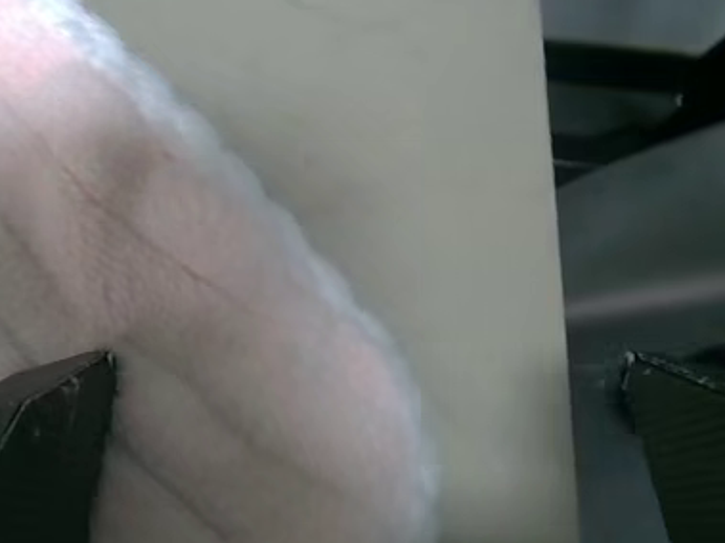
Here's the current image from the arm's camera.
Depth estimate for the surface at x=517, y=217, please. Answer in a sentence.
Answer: I'd say 11.8 cm.
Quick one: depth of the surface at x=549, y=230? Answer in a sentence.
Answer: It's 11.9 cm away.
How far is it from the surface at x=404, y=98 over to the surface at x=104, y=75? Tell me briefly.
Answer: Best guess: 4.7 cm.
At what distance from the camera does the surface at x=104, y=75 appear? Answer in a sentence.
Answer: The surface at x=104, y=75 sits about 10.9 cm away.
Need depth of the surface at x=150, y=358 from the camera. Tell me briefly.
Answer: Approximately 9.5 cm.
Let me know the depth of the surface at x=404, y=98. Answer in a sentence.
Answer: I'd estimate 12.6 cm.
